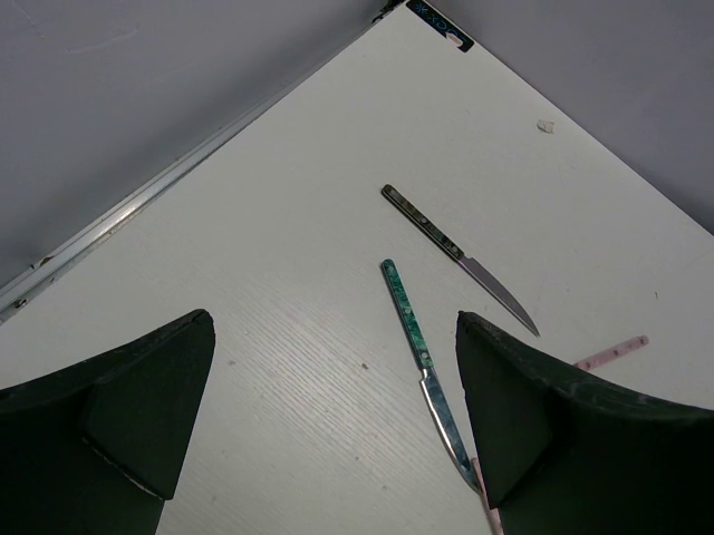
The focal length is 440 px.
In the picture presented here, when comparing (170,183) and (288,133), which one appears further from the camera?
(288,133)

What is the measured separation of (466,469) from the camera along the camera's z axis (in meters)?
0.400

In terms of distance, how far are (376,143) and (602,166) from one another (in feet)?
1.114

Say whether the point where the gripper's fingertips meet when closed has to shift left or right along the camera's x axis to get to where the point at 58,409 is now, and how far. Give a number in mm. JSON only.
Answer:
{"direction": "left", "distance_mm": 43}

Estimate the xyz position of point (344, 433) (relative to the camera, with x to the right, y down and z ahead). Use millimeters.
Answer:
(-4, 142, 384)

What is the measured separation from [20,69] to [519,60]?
594 mm

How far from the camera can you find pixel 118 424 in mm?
90

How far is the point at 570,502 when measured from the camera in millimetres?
72

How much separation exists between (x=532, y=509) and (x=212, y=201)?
401mm

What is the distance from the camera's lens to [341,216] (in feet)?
1.518

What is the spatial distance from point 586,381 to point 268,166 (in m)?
0.419

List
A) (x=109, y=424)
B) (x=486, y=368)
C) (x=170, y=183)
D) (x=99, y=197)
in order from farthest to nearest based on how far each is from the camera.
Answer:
(x=170, y=183) → (x=99, y=197) → (x=486, y=368) → (x=109, y=424)

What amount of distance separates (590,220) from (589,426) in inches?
22.85

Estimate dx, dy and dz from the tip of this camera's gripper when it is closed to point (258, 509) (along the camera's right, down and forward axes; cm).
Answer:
(-6.6, 17.2, 19.5)

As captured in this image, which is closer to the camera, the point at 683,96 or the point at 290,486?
the point at 290,486

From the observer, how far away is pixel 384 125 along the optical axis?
1.723 feet

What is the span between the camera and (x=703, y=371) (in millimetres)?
528

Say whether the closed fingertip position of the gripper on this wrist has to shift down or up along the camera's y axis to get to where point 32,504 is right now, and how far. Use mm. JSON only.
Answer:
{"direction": "down", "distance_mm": 21}

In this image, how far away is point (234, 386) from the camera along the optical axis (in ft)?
1.224

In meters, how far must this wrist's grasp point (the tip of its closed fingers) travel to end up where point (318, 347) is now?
0.262

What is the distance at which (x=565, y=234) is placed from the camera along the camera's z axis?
543 mm

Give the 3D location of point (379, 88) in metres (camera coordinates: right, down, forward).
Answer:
(0.039, -0.229, 0.544)

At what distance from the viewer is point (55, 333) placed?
0.351 metres

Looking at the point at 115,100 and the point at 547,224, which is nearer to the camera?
the point at 115,100

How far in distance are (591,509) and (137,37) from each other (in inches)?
15.29

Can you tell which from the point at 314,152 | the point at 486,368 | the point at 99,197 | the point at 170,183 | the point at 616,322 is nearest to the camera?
the point at 486,368

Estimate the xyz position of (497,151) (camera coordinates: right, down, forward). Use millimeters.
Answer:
(191, -156, 563)
